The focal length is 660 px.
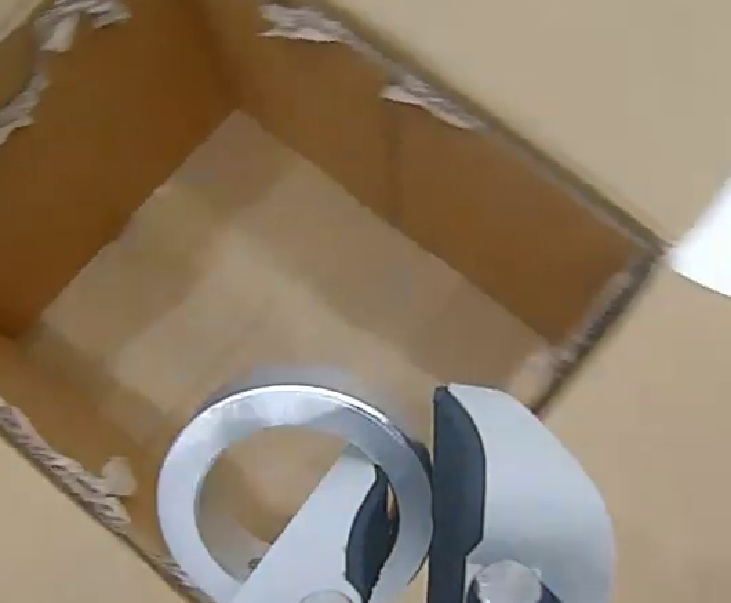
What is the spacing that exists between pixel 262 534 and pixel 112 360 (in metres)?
0.151

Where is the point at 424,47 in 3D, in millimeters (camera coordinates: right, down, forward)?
(25, -110, 314)

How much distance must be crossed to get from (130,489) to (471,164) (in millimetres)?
227

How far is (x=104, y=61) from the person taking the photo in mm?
387

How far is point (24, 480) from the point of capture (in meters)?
0.266

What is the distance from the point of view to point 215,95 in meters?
0.475

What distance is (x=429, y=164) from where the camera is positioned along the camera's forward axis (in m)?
0.370

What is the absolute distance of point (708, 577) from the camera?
20.8cm

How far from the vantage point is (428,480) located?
4.54 inches

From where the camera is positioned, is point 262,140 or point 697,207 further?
point 262,140

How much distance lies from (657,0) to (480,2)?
0.256 ft

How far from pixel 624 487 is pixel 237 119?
1.226ft

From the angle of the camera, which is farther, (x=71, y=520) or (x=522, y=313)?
(x=522, y=313)

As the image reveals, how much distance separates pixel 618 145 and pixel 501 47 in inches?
2.70

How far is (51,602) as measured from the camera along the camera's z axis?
0.806 feet

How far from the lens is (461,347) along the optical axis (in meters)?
0.428

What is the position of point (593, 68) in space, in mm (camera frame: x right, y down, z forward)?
(99, -99, 298)

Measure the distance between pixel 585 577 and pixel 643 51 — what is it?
0.273 m

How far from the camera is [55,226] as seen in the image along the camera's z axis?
42.6 centimetres

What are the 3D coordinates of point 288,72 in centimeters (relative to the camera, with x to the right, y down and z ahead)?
(-4.4, -12.3, 39.8)
